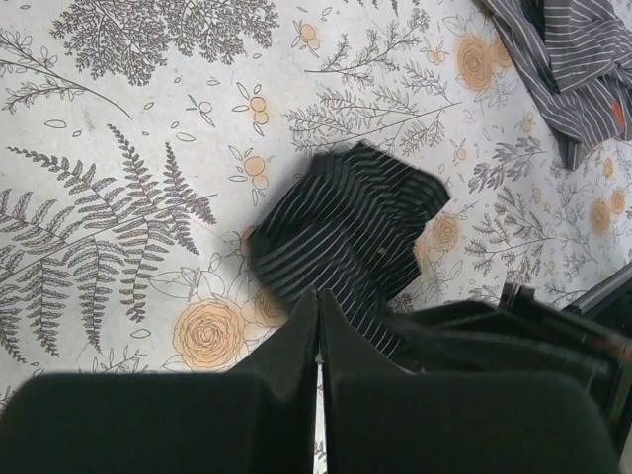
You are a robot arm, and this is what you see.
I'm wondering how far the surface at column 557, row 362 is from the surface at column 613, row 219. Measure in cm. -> Approximately 34 centimeters
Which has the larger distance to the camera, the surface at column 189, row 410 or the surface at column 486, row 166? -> The surface at column 486, row 166
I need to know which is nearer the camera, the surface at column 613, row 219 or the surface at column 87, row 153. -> The surface at column 87, row 153
